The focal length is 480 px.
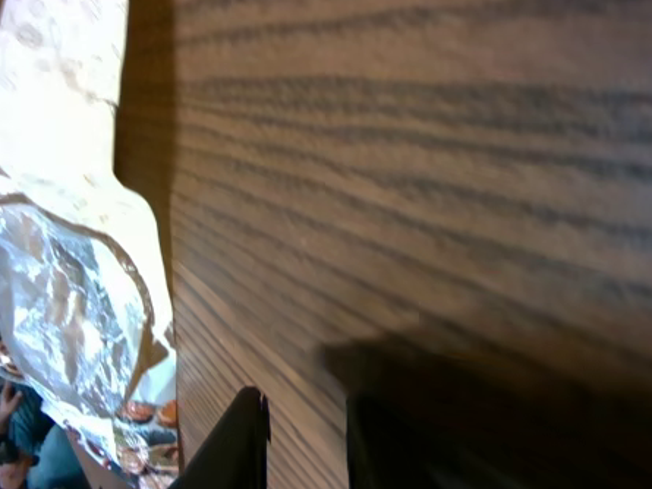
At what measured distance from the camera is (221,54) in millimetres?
100

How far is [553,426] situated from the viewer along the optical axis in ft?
0.21

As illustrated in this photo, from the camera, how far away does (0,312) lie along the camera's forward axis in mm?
176

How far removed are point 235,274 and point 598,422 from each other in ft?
0.28

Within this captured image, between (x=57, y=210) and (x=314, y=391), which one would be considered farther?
(x=57, y=210)

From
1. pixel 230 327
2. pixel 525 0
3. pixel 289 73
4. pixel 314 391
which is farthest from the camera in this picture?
pixel 230 327

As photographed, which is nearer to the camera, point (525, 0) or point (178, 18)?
point (525, 0)

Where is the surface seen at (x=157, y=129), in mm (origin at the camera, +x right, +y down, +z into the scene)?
(-47, -32, 132)

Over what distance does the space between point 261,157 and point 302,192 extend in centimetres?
1.4

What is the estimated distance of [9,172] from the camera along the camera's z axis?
0.440ft

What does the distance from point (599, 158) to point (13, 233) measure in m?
0.17

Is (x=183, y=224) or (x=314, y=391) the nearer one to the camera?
(x=314, y=391)

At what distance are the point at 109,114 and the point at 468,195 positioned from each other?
0.305ft

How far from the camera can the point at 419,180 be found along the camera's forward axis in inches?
2.79

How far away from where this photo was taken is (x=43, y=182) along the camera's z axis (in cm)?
13.3

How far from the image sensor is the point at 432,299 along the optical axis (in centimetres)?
7.5

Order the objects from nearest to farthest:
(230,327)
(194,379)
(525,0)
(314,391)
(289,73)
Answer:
(525,0) < (289,73) < (314,391) < (230,327) < (194,379)

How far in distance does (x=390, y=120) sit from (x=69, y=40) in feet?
0.28

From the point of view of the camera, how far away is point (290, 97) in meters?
0.09

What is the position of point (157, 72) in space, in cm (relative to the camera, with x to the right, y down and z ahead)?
(-4.4, -4.5, 12.3)

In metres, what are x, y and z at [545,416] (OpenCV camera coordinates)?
(0.030, 0.024, 0.066)

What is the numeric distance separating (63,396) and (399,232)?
0.544ft

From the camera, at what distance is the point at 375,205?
0.08m
